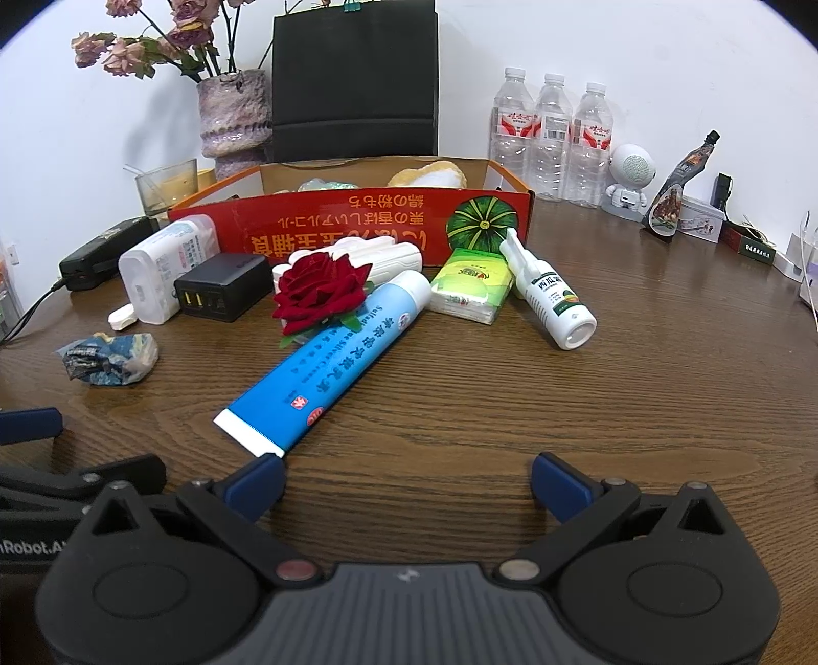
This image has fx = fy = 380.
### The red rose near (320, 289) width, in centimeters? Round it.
6

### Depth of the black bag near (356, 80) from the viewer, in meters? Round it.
0.43

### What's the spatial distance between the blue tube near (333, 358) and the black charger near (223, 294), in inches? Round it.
4

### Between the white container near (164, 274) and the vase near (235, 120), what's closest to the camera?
white container

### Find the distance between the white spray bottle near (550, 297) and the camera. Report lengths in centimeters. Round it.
22

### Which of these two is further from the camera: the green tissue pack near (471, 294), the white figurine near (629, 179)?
white figurine

